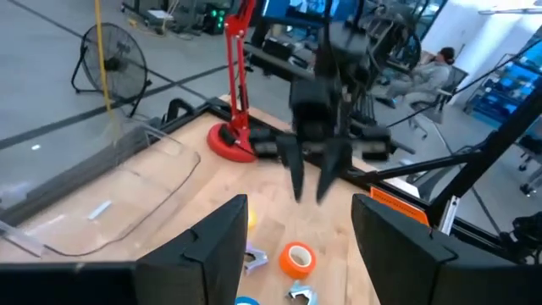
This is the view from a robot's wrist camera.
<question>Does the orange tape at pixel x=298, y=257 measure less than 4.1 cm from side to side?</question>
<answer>No.</answer>
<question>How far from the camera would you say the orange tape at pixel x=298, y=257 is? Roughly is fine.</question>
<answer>It's 50 cm away.</answer>
